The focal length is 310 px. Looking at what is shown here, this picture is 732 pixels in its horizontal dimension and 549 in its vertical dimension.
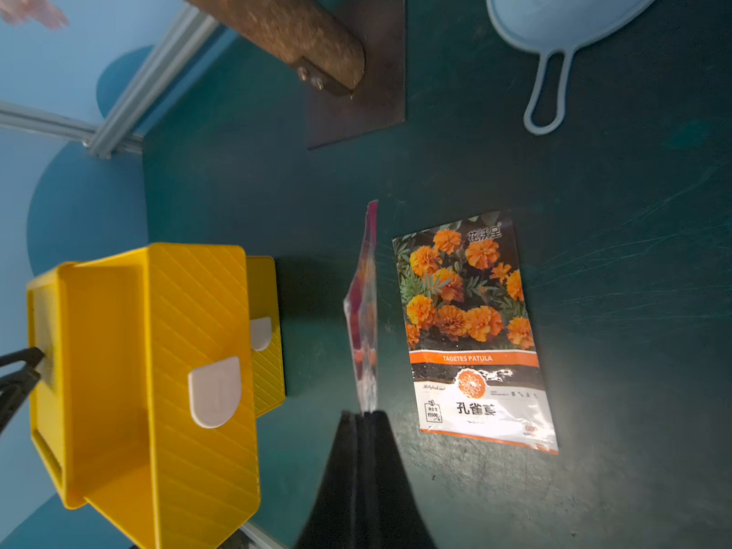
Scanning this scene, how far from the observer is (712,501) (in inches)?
7.80

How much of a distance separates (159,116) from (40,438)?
1.953ft

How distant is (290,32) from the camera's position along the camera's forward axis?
24.9cm

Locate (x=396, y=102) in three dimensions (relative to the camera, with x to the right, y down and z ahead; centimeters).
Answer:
(3.0, -16.1, 30.6)

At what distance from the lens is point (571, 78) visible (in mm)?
225

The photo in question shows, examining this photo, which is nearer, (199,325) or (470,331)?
(199,325)

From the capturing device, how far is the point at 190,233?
0.58 meters

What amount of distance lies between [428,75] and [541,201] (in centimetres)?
15.1

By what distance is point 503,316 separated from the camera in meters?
0.26

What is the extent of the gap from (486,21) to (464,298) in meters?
0.22

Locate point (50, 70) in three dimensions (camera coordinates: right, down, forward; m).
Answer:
(-0.567, -0.341, 0.506)

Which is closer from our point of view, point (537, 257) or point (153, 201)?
point (537, 257)

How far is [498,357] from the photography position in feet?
0.86

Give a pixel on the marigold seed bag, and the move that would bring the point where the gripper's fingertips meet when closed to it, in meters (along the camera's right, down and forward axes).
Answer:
(472,332), offset (0.091, -0.002, 0.178)

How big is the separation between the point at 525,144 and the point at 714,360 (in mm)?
170

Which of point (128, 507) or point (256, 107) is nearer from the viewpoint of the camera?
point (128, 507)

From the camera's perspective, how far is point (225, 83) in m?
0.49

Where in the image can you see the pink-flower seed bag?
(365,304)

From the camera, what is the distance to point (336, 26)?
283 millimetres
